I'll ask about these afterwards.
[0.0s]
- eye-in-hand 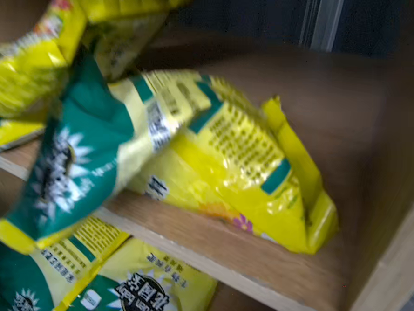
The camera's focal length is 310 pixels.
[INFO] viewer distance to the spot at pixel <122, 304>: 246 mm
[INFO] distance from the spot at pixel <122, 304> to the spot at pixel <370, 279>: 202 mm
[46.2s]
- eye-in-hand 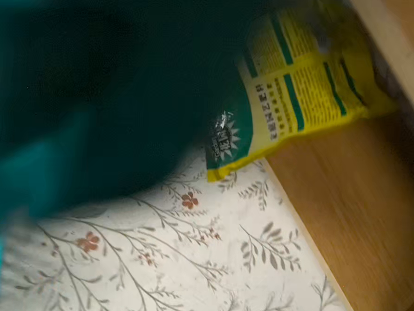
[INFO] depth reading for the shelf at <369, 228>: 298 mm
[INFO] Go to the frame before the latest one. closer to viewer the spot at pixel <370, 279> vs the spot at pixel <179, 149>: the spot at pixel <370, 279>
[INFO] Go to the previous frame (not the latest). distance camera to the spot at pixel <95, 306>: 245 mm
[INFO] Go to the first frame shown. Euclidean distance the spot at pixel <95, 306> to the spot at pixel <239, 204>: 174 mm
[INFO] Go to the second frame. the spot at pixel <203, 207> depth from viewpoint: 276 mm
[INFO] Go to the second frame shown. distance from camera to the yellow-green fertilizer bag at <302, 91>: 265 mm
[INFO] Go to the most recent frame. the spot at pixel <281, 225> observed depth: 295 mm
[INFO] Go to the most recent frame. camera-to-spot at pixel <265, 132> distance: 255 mm
